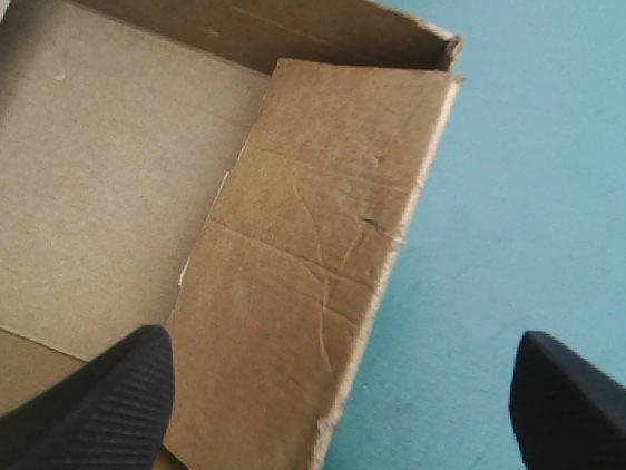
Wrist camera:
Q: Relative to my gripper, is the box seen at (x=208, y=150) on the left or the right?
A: left
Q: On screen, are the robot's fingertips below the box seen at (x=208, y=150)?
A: yes
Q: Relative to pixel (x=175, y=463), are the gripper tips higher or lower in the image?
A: higher
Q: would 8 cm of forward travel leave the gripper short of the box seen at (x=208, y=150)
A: yes
